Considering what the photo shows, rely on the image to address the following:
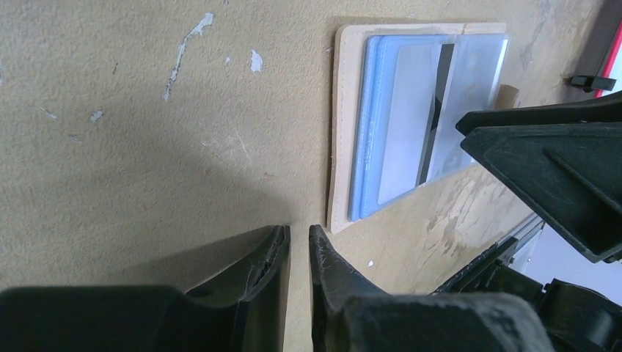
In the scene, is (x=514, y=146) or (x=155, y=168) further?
(x=514, y=146)

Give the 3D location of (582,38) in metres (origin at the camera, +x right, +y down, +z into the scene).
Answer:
(0.310, -0.164, 0.363)

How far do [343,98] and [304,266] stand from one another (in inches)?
3.68

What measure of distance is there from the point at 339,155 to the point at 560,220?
11.5cm

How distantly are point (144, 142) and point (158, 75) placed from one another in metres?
0.021

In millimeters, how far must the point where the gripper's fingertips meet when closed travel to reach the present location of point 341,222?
36

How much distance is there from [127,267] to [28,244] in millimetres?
29

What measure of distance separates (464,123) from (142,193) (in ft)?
0.581

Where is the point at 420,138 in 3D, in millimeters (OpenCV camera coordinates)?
(64, -25, 191)

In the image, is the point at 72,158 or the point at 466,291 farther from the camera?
the point at 466,291

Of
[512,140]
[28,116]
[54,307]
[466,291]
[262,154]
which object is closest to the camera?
[54,307]

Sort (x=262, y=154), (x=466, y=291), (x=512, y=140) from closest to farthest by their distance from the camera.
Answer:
(x=262, y=154) → (x=512, y=140) → (x=466, y=291)

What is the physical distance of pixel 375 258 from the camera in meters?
0.228

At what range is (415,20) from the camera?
0.161 m

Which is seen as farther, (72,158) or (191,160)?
(191,160)

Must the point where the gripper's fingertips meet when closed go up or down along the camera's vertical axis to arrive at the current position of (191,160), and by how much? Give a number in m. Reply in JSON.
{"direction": "up", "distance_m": 0.031}

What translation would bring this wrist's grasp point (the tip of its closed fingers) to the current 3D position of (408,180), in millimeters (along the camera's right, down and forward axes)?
(67, -24, 51)

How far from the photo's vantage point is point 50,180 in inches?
3.38

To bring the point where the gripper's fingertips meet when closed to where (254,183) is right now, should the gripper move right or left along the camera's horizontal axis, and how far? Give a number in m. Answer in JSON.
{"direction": "left", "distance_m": 0.018}

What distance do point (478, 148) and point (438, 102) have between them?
1.73 inches

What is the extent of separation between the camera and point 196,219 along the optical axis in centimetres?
12.0

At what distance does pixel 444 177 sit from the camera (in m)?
0.254

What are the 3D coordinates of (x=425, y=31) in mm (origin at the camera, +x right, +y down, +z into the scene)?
(58, -77, 165)

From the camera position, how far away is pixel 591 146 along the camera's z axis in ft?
0.463

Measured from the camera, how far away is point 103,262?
4.08 inches

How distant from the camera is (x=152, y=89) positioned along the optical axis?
94mm

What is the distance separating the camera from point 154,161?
0.102 metres
